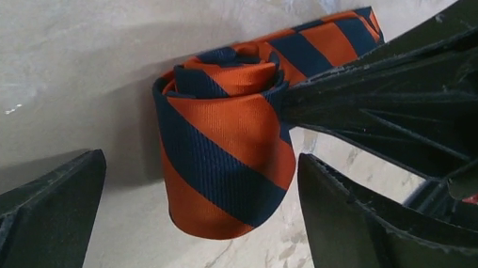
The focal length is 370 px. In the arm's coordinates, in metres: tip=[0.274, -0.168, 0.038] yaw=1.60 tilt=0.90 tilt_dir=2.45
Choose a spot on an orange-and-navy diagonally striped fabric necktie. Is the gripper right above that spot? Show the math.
Orange-and-navy diagonally striped fabric necktie: pixel (227, 151)
Where the gripper would land: (199, 159)
Gap right in the image ≈ -0.001 m
Gap up in the image ≈ 0.009 m
Image right, in the arm's axes = (cos(yaw), sin(yaw)) = (cos(1.60), sin(1.60)) = (-0.029, 1.000)
Image up, in the arm's axes = (-sin(yaw), cos(yaw)) = (-1.000, -0.029)
Move = gap right × image right + gap up × image up = -0.001 × (-0.029, 1.000) + 0.009 × (-1.000, -0.029) = (-0.009, -0.001) m
Target = tip + move = (0.274, -0.168) + (-0.009, -0.001) = (0.265, -0.169) m
Length of the move = √((-0.009)² + (-0.001)²) = 0.009 m
Lined up (within 0.02 m)? 0.009 < 0.02, so yes
